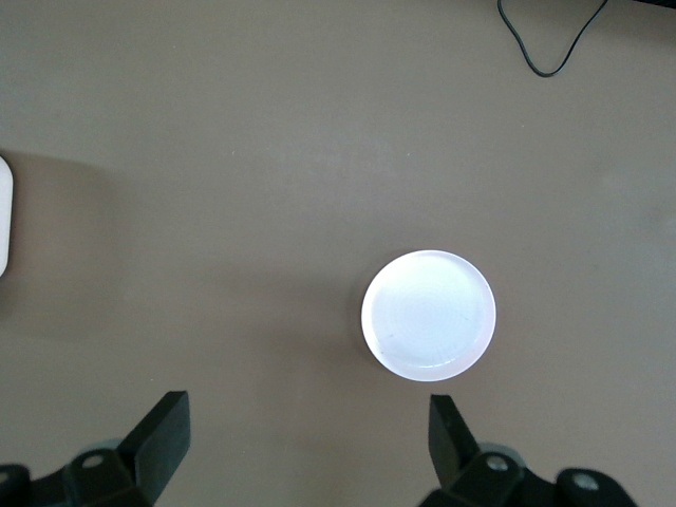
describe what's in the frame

A round white dish-like object sits on a plain grey-brown surface, with two black gripper fingers at the bottom, part of a white object at the left edge and a dark cable at the top right.

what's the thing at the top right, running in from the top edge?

a thin dark cable

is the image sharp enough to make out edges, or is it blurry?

It's reasonably sharp, with clear edges on the objects.

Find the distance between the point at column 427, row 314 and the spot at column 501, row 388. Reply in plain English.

The vector from the point at column 427, row 314 to the spot at column 501, row 388 has a length of 15.6 cm.

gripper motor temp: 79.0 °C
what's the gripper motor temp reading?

79.0 °C

